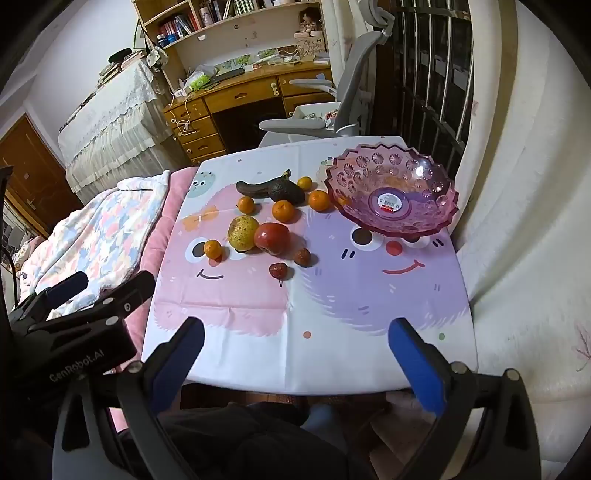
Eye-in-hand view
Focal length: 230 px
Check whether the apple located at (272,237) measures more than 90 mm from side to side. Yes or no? no
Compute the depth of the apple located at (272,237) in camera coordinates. approximately 401 mm
